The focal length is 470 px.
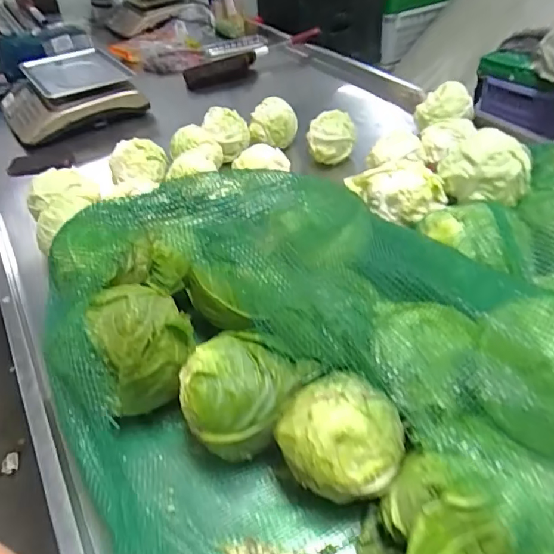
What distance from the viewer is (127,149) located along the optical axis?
1.007 m

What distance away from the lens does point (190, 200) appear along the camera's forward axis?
67.7 centimetres

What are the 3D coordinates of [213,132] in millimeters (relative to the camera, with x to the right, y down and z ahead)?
(-152, -345, 1131)

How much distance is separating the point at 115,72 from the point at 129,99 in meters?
0.083

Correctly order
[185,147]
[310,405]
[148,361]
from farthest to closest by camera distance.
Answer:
1. [185,147]
2. [148,361]
3. [310,405]

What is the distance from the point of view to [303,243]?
0.680 meters

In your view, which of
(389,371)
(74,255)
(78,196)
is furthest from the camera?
(78,196)

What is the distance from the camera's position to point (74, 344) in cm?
56.2

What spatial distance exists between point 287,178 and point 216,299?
21.3 cm

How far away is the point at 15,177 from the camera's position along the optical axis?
121.7 centimetres

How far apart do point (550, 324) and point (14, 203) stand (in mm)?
1205

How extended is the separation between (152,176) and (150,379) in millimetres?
579

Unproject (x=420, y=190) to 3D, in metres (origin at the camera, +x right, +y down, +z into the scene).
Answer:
(0.222, -0.134, 0.719)

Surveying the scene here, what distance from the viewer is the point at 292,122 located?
116.2 centimetres

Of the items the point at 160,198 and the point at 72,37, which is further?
the point at 72,37

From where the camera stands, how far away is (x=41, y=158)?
1264 mm

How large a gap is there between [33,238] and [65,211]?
1.441ft

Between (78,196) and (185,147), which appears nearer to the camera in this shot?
(78,196)

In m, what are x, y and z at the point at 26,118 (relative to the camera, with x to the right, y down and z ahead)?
(-0.739, -0.469, 1.420)

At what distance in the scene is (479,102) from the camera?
7.652 feet

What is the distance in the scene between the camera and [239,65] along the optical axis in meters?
1.720

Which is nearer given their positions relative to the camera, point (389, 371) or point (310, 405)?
point (389, 371)

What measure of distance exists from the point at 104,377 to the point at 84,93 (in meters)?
1.053
